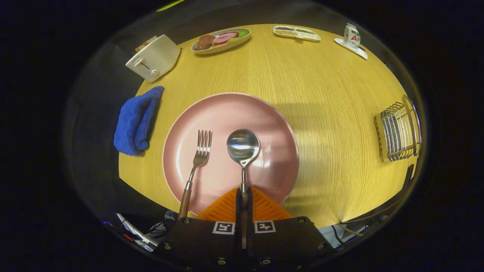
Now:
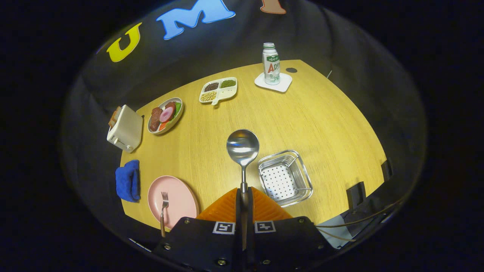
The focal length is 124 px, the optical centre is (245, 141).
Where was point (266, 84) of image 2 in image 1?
[348, 46]
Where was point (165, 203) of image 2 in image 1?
[200, 155]
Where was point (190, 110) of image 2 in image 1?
[259, 37]
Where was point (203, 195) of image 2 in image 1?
[304, 140]
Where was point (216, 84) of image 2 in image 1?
[292, 29]
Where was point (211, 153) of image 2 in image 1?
[312, 80]
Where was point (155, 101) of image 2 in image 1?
[198, 37]
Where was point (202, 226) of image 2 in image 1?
on the gripper
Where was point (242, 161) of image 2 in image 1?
moved
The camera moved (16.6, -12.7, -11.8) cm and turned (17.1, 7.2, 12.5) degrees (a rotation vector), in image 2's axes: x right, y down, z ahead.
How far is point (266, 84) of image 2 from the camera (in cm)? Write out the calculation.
In image 1: (348, 46)
Lens distortion: too large to triangulate
Depth ≈ 44.1 cm
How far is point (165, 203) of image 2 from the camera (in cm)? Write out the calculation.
In image 1: (200, 155)
Lens distortion: too large to triangulate
Depth ≈ 26.5 cm
